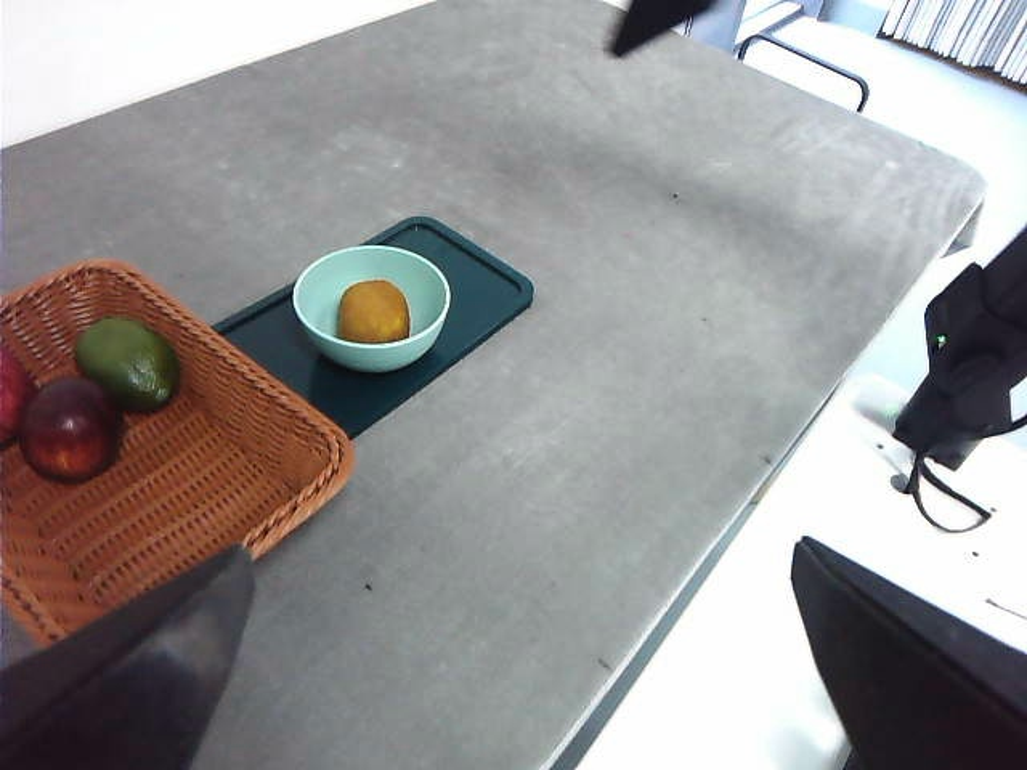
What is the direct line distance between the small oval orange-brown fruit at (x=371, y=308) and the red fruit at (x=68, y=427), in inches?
Around 8.6 in.

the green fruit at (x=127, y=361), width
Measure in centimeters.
Around 5.0 cm.

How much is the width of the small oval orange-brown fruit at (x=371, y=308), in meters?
Around 0.054 m.

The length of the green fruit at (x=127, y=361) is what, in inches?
Around 2.9 in.

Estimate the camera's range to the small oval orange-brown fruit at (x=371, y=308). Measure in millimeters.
Around 574 mm.

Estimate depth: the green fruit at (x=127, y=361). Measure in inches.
Around 19.7 in.

